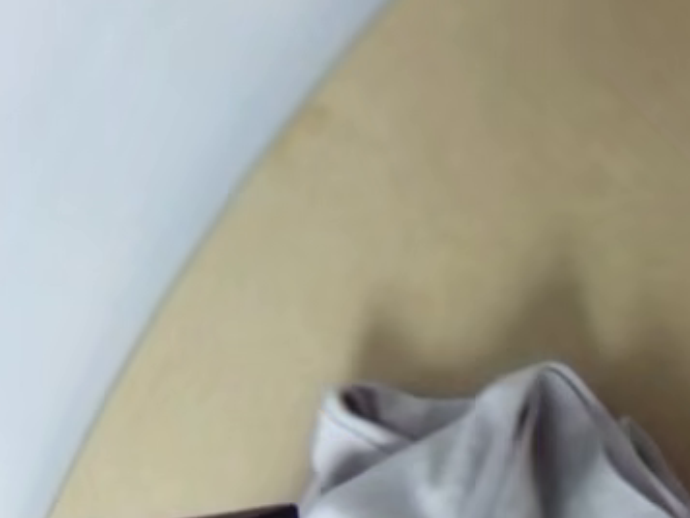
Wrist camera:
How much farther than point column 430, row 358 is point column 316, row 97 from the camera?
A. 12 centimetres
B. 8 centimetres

B

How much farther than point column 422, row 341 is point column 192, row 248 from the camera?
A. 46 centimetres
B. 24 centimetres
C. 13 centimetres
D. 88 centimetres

C

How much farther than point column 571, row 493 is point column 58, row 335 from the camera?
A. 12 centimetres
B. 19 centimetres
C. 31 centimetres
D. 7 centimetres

B

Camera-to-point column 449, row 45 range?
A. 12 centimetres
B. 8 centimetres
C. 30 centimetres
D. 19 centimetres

C

